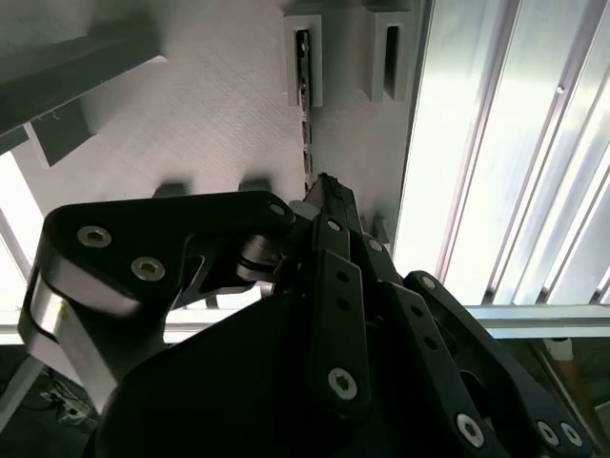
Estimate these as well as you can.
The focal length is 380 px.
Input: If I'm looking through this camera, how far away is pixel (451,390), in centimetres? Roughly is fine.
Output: 7cm.
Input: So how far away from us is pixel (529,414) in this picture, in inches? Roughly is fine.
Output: 3in.
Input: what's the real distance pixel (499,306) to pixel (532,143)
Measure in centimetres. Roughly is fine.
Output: 13cm.
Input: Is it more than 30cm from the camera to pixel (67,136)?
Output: No.
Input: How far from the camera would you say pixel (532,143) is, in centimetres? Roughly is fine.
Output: 21cm.
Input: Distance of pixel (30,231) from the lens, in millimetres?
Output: 231mm.
